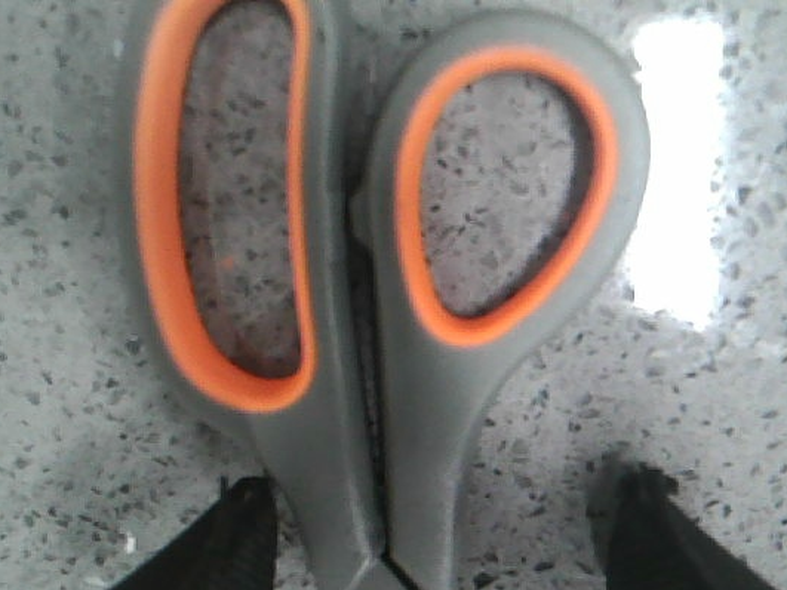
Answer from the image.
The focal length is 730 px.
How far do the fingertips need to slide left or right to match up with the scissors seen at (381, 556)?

Best guess: 0.011 m to the left.

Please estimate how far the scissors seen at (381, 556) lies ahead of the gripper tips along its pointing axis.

About 0.005 m.

